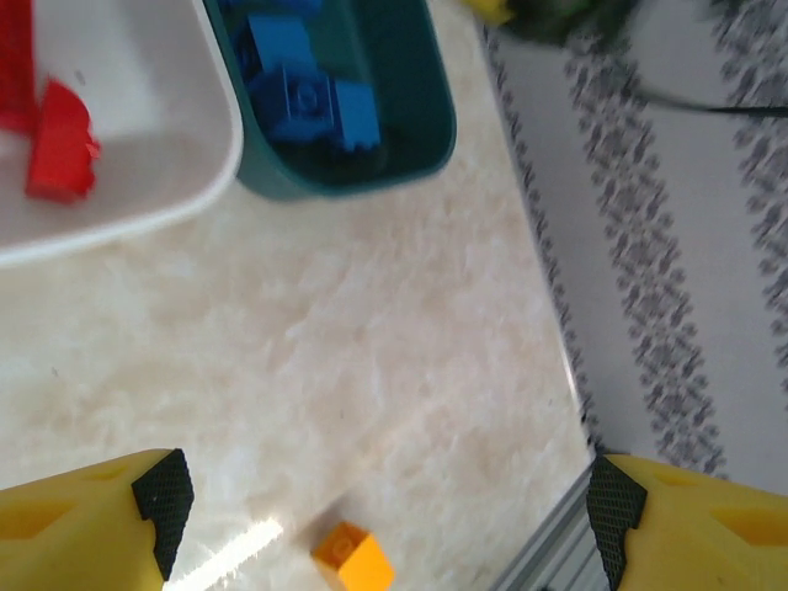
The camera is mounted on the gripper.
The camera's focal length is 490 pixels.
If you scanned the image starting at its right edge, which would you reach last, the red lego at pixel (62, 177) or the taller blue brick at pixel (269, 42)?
the red lego
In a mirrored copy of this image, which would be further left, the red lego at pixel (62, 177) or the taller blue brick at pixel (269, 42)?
the taller blue brick
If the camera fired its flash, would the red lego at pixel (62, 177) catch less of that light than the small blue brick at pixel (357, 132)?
no
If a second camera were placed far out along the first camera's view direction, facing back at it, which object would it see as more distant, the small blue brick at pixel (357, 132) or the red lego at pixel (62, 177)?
the red lego
